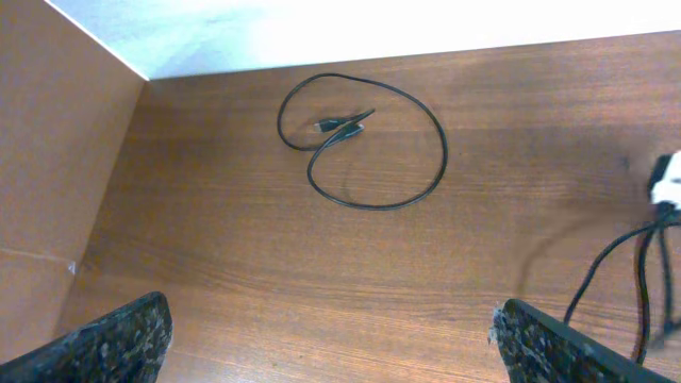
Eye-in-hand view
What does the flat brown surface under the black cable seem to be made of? It seems to be wood, or a wood-look material, with visible grain.
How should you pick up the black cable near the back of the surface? Grip it gently by one of its connector ends and lift slowly so that it doesn't snag or kink.
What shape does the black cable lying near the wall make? A loose, rounded loop
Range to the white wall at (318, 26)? 56.5 cm
